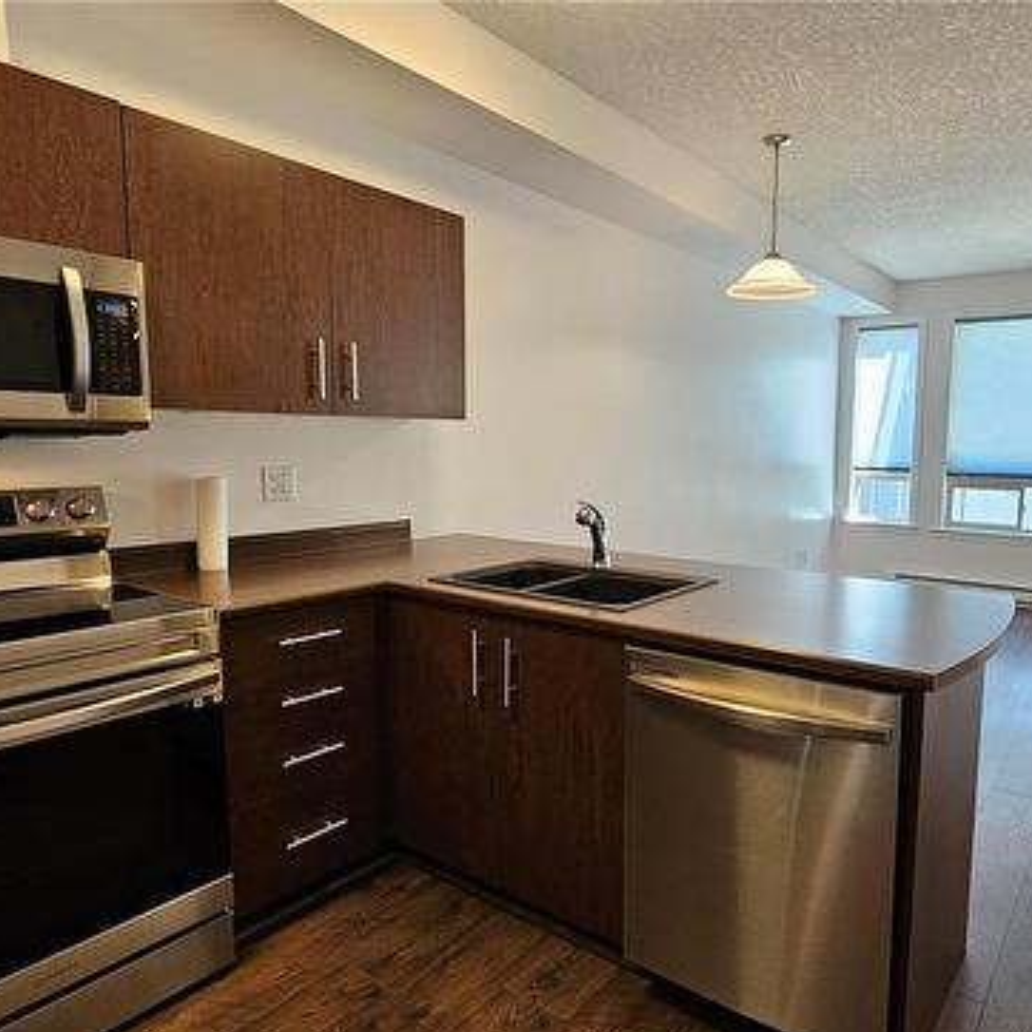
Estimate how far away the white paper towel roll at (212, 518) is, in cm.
238.5
